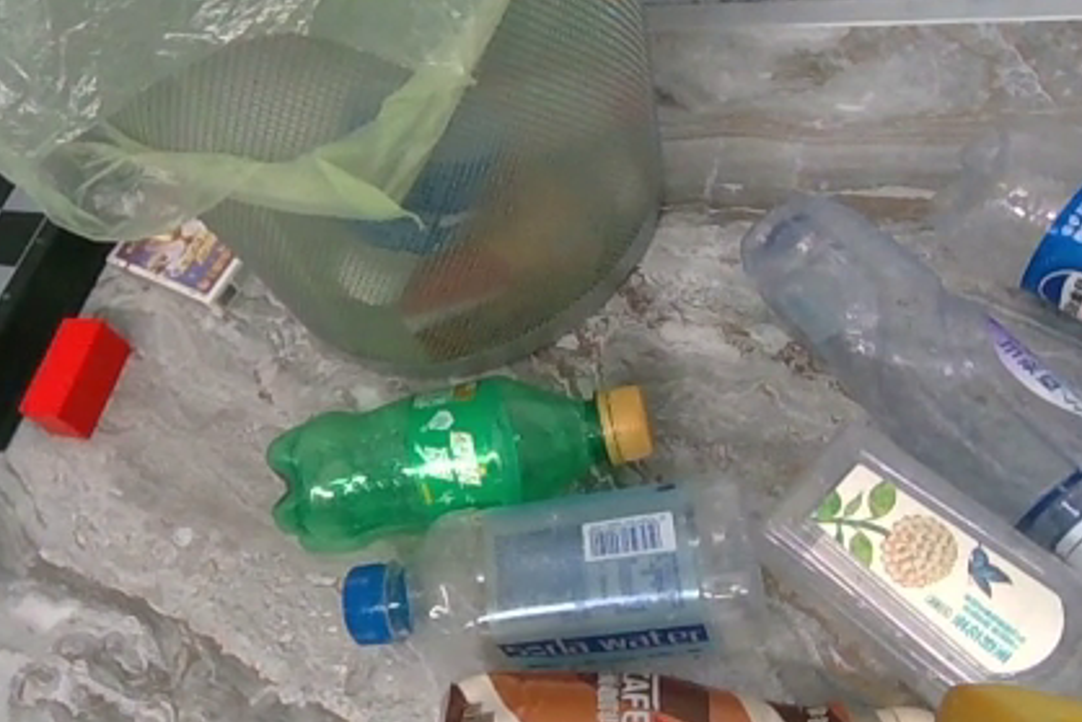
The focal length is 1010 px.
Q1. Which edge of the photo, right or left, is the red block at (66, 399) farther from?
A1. right

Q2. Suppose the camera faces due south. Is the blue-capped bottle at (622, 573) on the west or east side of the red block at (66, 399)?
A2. west

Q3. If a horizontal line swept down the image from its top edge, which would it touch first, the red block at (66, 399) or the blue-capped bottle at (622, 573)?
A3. the red block

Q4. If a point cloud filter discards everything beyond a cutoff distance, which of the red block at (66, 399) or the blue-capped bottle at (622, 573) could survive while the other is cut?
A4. the blue-capped bottle

